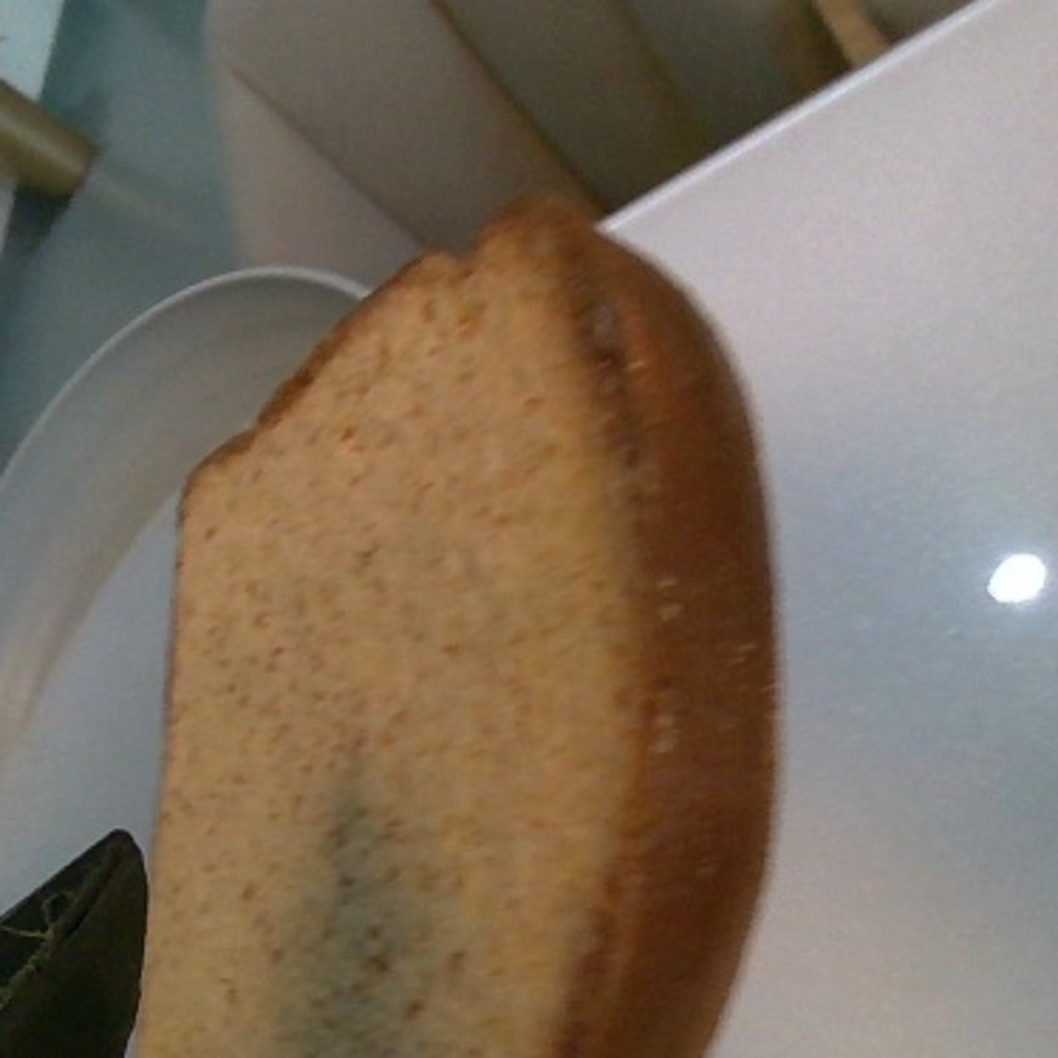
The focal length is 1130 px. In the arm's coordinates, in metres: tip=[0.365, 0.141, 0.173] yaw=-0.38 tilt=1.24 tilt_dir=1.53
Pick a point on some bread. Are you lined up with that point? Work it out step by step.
Bread: at (462, 756)
Where the gripper would land if it went straight down: (602, 878)
Gap right in the image ≈ -0.020 m
Gap up in the image ≈ 0.019 m
Image right, in the arm's axes = (cos(yaw), sin(yaw)) = (cos(-0.38), sin(-0.38)) = (0.929, -0.371)
Image up, in the arm's axes = (-sin(yaw), cos(yaw)) = (0.371, 0.929)
Move = gap right × image right + gap up × image up = -0.020 × (0.929, -0.371) + 0.019 × (0.371, 0.929) = (-0.012, 0.025) m
Target = tip + move = (0.365, 0.141) + (-0.012, 0.025) = (0.353, 0.166) m
Length of the move = √((-0.012)² + 0.025²) = 0.028 m
Lined up (within 0.02 m)? 0.028 ≥ 0.02, so no
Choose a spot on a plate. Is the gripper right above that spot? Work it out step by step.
Plate: at (38, 646)
Where the gripper would land if it went straight down: (602, 878)
Gap right in the image ≈ -0.195 m
Gap up in the image ≈ 0.113 m
Image right, in the arm's axes = (cos(yaw), sin(yaw)) = (cos(-0.38), sin(-0.38)) = (0.929, -0.371)
Image up, in the arm's axes = (-sin(yaw), cos(yaw)) = (0.371, 0.929)
Move = gap right × image right + gap up × image up = -0.195 × (0.929, -0.371) + 0.113 × (0.371, 0.929) = (-0.139, 0.177) m
Target = tip + move = (0.365, 0.141) + (-0.139, 0.177) = (0.226, 0.318) m
Length of the move = √((-0.139)² + 0.177²) = 0.225 m
Lined up (within 0.02 m)? 0.225 ≥ 0.02, so no
